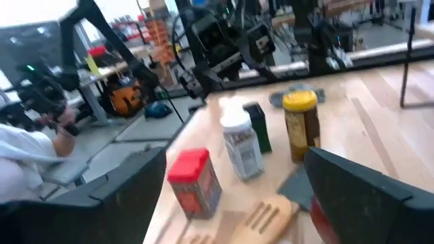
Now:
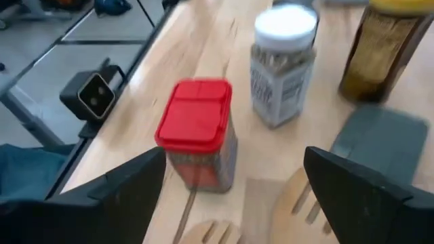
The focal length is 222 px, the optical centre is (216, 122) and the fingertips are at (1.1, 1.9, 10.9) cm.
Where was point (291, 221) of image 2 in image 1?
[244, 229]
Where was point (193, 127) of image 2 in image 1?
[185, 170]
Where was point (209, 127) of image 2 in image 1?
[192, 170]
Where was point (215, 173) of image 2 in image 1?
[198, 199]
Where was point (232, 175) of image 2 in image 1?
[214, 209]
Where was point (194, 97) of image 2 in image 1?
[186, 157]
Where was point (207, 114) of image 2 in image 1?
[192, 164]
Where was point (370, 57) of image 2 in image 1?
[294, 134]
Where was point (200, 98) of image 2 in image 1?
[189, 157]
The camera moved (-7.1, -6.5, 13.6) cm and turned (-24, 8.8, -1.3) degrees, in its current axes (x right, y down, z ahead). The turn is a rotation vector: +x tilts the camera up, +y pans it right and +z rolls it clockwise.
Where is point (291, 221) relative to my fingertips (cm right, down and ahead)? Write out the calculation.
In image 1: (244, 229)
Lens distortion: small
With the camera's turn undone = (244, 229) rotated by (24, -8.8, 1.3) degrees = (207, 128)
Parallax in y = 128 - 221 = -93 px
Pixels from centre = 128 - 122 = 6 px
Depth = (focal length × move down - pixels from centre × move ahead) / parallax = (222 × (-6.5) - 6 × 13.6) / (-93) = (-1443 - 81.6) / (-93) = -1524.6 / (-93) = 16.4 cm
Right of the camera ≈ 5.6 cm
Down from the camera ≈ 7.4 cm
Offset = (right, down, depth) - fingertips = (5.6, 7.4, 16.4) - (1.1, 1.9, 10.9) = (4.5, 5.5, 5.5) cm
Would the fingertips close on that exact spot? no
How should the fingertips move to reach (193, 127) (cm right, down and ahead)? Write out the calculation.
In image 1: (185, 170)
Lens distortion: small
With the camera's turn undone = (185, 170) rotated by (24, -8.8, 1.3) degrees = (149, 74)
Parallax in y = 74 - 127 = -53 px
Pixels from centre = 74 - 122 = -48 px
Depth = (focal length × move down - pixels from centre × move ahead) / parallax = (222 × (-6.5) - (-48) × 13.6) / (-53) = (-1443 - (-652.8)) / (-53) = -790.2 / (-53) = 14.9 cm
Right of the camera = (x - centre x) × depth / focal length = (193 - 216) × 14.9 / 222 = -1.5 cm
Down from the camera = (y - centre y) × depth / focal length = (127 - 122) × 14.9 / 222 = 0.3 cm
Offset = (right, down, depth) - fingertips = (-1.5, 0.3, 14.9) - (1.1, 1.9, 10.9) = (-2.6, -1.6, 4.0) cm
Would the fingertips close on that exact spot? no
